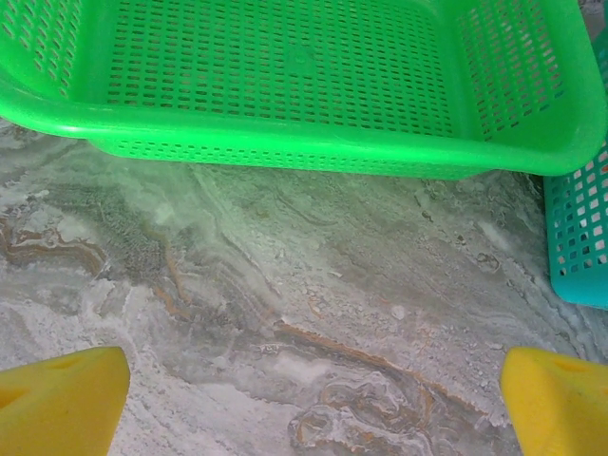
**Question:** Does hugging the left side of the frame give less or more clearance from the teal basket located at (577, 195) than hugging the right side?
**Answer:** more

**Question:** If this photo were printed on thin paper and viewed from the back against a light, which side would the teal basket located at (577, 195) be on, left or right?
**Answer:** left

